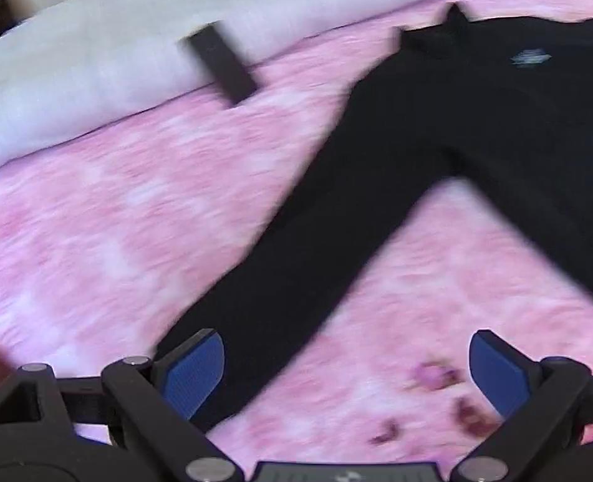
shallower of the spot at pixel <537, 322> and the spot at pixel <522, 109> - The spot at pixel <537, 322>
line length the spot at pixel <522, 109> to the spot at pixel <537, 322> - 34.5 centimeters
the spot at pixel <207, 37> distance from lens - 76.1 centimeters
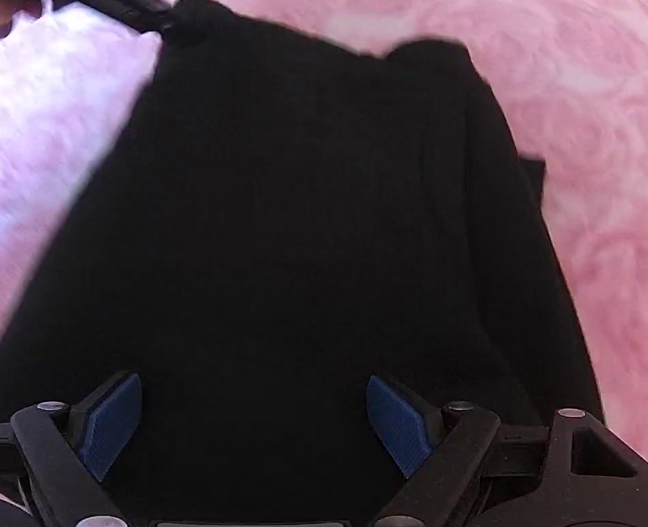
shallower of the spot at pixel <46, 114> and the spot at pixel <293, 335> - The spot at pixel <293, 335>
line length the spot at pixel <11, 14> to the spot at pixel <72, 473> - 24.9 centimeters
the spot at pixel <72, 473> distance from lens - 6.3 centimeters
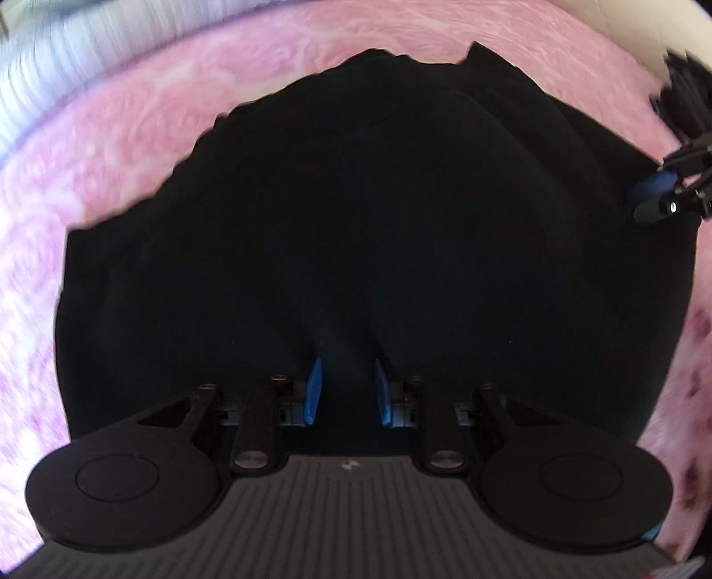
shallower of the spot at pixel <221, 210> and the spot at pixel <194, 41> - The spot at pixel <221, 210>
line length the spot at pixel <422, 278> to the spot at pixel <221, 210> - 10.5 centimeters
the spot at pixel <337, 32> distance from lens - 30.0 centimeters
